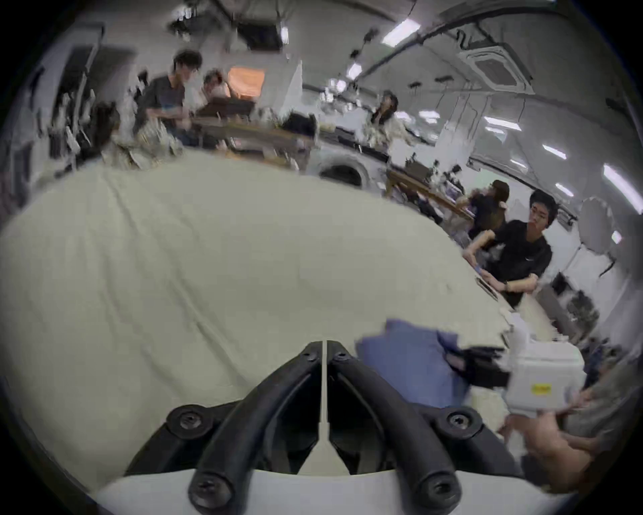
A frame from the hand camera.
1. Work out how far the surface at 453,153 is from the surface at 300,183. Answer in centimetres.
676
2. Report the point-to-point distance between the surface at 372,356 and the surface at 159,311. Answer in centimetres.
25
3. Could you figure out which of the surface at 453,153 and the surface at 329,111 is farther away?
surface at 329,111
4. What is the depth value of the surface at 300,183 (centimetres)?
71
